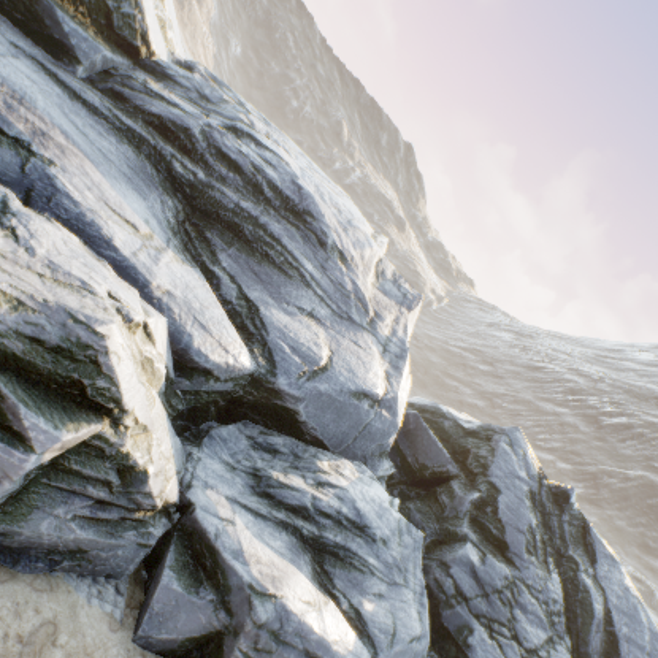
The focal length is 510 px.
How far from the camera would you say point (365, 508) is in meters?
11.9

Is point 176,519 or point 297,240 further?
point 297,240

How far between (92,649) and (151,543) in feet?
5.91

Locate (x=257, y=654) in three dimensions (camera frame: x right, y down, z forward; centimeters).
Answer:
(-119, 545, 780)

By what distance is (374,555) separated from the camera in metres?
11.1

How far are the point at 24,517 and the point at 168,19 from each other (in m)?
20.5

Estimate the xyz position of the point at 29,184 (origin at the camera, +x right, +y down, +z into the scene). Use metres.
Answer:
(-5.48, -2.58, 9.25)

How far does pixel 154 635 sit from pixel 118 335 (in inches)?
197

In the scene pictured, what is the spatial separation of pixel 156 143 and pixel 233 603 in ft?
38.4

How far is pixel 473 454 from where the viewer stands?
18373mm

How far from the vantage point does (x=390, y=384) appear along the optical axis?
581 inches

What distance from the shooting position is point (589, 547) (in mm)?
16976

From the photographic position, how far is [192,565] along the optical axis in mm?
8321

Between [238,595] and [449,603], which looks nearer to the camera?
[238,595]

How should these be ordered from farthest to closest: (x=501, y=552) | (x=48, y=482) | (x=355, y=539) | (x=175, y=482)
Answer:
(x=501, y=552), (x=355, y=539), (x=175, y=482), (x=48, y=482)

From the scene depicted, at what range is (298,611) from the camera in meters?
8.36

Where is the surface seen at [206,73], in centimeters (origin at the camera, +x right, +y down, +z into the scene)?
(-520, -1048, 2242)

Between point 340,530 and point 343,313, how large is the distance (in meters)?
6.76

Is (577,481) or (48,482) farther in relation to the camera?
(577,481)

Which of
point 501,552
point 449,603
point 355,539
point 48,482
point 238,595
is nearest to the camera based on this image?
point 48,482

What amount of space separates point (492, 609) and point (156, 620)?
31.9ft

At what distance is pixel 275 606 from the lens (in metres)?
8.13

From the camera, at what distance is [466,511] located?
15794 millimetres
